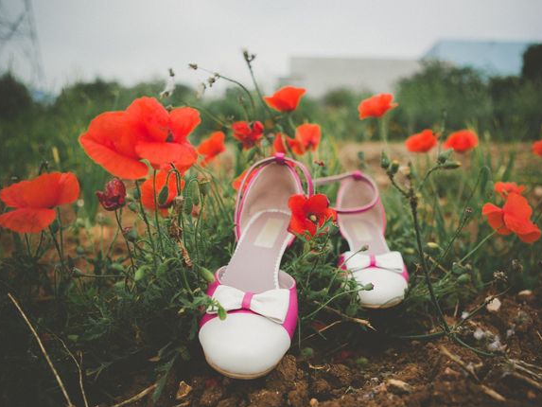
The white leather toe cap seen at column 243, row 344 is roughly 0.072 m across.
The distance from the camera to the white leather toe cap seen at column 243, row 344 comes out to 0.336 m.
